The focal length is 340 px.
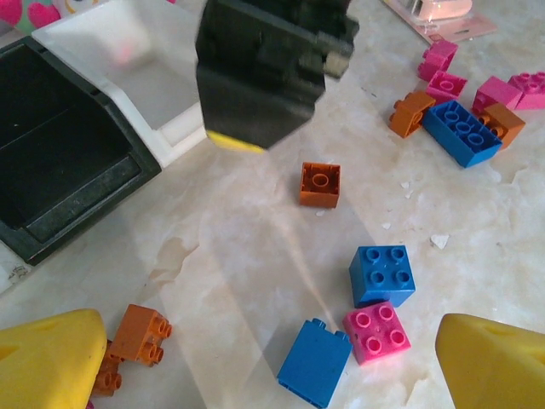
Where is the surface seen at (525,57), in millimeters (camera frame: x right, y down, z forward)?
(301, -174, 386)

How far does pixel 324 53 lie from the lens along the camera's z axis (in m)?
0.135

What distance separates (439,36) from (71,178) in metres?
0.450

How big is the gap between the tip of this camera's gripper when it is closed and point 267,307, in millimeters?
156

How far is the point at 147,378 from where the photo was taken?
0.728 ft

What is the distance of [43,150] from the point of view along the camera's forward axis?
13.04 inches

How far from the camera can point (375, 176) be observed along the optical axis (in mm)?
304

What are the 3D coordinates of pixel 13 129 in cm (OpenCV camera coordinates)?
(-25.6, -7.8, 33.4)

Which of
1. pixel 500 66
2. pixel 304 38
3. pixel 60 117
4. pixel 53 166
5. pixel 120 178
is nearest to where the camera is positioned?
pixel 304 38

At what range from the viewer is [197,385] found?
219 mm

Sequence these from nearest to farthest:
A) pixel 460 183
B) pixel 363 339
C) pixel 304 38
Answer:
pixel 304 38
pixel 363 339
pixel 460 183

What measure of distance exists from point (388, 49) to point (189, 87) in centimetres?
24.4

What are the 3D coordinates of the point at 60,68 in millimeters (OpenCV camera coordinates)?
(-174, -117, 280)

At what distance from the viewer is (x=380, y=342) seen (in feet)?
0.679

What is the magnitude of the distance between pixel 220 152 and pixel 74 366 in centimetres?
26.2

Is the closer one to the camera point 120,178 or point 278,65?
point 278,65

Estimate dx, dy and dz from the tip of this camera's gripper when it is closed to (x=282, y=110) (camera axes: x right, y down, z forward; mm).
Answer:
(7, -80, 65)

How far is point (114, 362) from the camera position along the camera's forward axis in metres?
0.212

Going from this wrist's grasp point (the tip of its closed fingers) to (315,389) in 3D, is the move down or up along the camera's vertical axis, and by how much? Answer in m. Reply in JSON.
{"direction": "down", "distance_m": 0.068}

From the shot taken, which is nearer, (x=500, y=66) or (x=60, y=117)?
(x=60, y=117)

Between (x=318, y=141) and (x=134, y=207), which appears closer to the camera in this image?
(x=134, y=207)

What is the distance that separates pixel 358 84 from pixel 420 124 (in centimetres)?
8.7

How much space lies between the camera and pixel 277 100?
0.509ft

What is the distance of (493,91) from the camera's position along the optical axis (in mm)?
313

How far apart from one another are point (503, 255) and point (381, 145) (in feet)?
0.453

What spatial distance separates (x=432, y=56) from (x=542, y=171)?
157mm

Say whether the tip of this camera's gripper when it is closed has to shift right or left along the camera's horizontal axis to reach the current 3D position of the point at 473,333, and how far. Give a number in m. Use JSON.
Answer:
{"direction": "right", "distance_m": 0.048}
